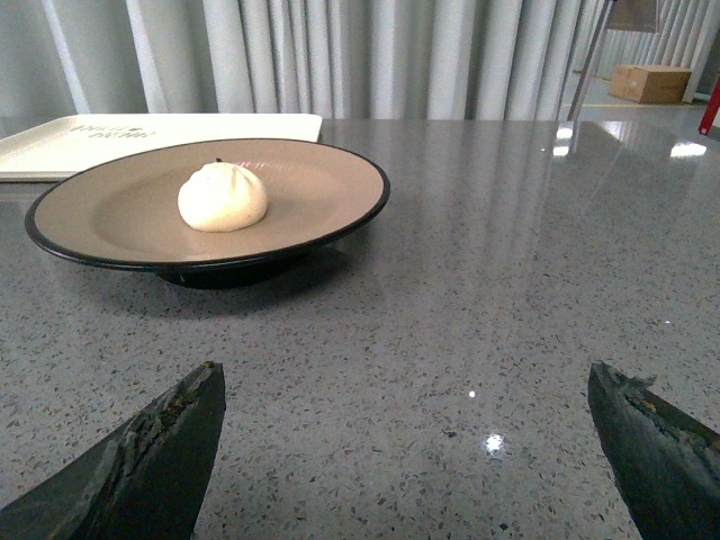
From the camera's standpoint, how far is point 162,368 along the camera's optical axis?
220 millimetres

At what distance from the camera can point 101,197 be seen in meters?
0.309

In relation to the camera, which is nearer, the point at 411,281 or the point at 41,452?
the point at 41,452

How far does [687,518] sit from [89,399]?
0.722ft

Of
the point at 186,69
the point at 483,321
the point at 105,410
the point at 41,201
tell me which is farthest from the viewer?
the point at 186,69

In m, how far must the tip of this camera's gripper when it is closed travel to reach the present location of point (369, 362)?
0.124

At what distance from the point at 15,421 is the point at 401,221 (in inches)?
10.95

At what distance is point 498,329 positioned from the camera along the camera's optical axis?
0.246 meters

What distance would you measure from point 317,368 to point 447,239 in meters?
0.167

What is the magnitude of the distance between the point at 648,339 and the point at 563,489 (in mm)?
118

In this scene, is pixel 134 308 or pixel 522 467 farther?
pixel 134 308

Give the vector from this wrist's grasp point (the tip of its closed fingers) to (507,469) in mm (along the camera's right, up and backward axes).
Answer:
(49, -52, -71)

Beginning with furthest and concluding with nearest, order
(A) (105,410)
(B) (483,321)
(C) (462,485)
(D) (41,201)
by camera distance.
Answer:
(D) (41,201) → (B) (483,321) → (A) (105,410) → (C) (462,485)

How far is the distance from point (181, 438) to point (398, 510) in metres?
0.106

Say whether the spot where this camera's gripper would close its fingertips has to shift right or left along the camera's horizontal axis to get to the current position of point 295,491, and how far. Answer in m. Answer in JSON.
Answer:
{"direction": "left", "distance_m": 0.032}

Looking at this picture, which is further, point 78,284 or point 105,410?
point 78,284

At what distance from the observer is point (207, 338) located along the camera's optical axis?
24.0 centimetres

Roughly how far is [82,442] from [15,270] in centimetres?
18.5

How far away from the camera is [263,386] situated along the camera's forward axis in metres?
0.209

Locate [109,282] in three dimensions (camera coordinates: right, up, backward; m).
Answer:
(-0.162, -0.005, -0.289)

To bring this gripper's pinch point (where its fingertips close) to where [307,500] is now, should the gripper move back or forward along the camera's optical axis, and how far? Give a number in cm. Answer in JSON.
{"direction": "forward", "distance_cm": 6.1}

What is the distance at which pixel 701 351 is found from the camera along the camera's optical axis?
230mm

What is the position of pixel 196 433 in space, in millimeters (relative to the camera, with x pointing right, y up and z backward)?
(-31, -30, -85)

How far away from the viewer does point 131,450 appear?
7.0cm

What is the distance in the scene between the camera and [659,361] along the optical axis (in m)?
0.223

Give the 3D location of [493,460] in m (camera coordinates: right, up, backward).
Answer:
(0.052, -0.073, -0.175)

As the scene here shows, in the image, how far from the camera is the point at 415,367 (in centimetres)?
22.0
